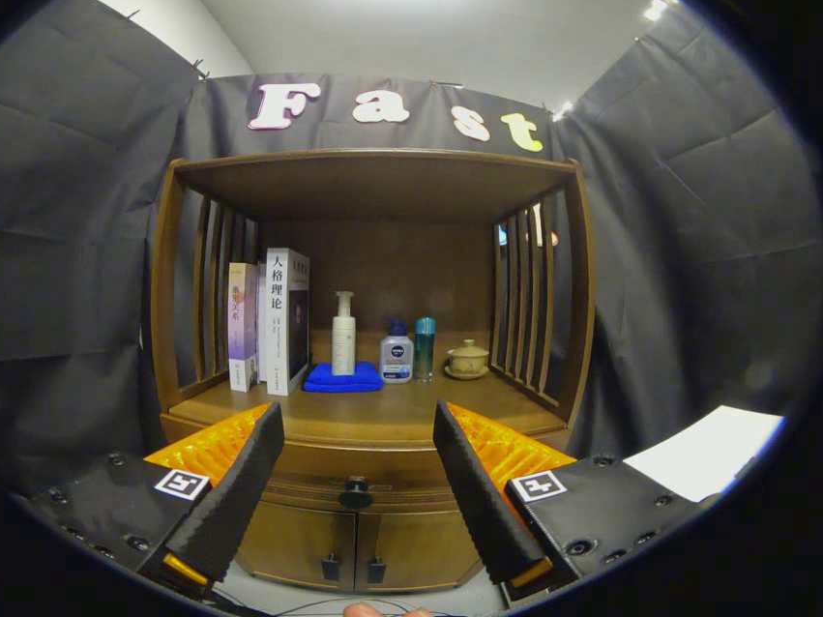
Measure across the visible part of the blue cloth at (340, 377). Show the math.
Physical size ≈ 13.5 cm
Edges: (306, 378), (379, 376)
Size in the image = √((379 − 306)² + (378 − 376)²) = 73 px
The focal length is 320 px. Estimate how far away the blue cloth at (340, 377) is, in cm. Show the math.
Distance from the camera = focal length × physical size / size in the image = 320 × 13.5 / 73 = 59.2 cm
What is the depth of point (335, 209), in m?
0.624
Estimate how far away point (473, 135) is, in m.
1.075
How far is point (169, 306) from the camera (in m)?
0.398
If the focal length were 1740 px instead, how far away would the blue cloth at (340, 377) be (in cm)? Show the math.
Distance from the camera = focal length × physical size / size in the image = 1740 × 13.5 / 73 = 321.8 cm
